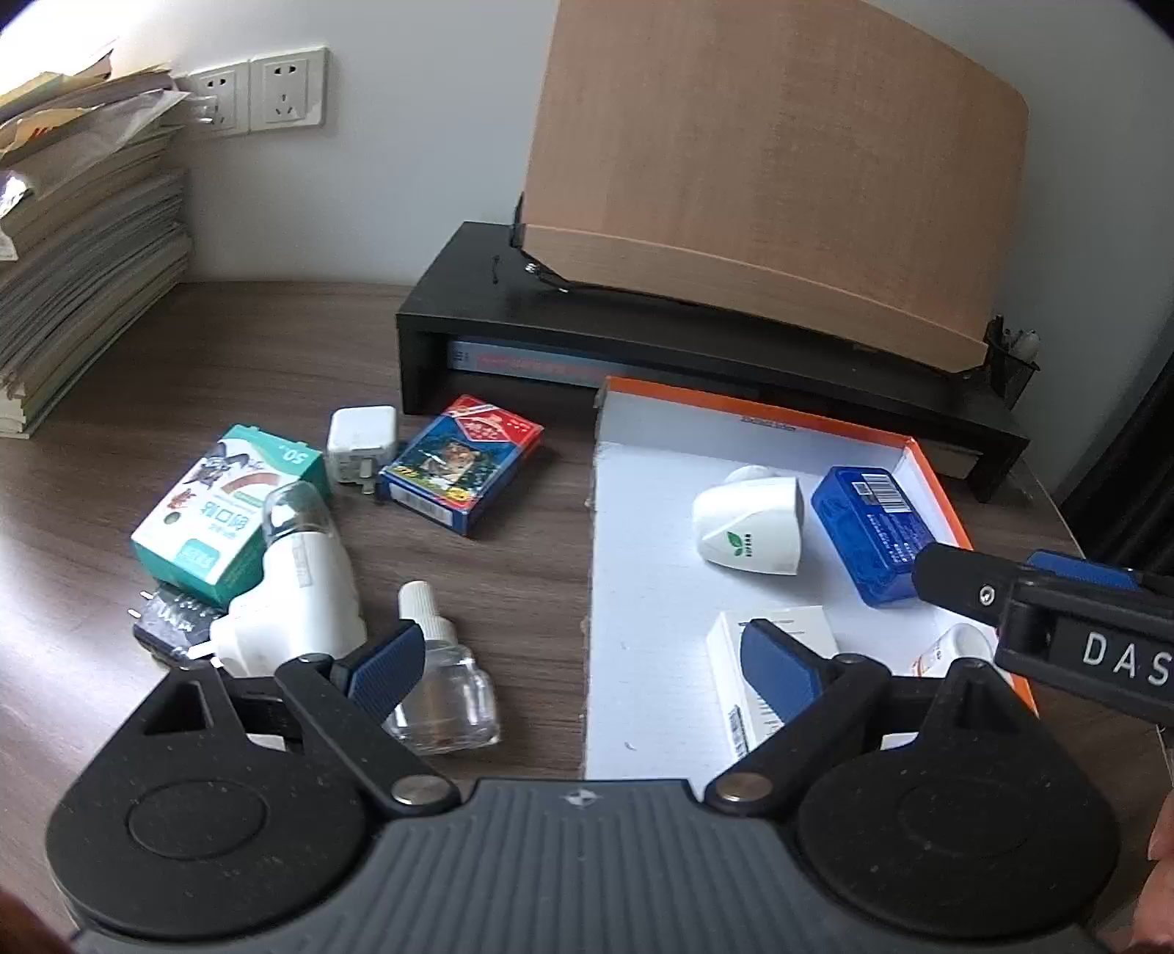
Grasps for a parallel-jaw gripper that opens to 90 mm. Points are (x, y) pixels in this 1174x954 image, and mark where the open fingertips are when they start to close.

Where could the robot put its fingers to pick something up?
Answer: [[733, 474], [734, 572]]

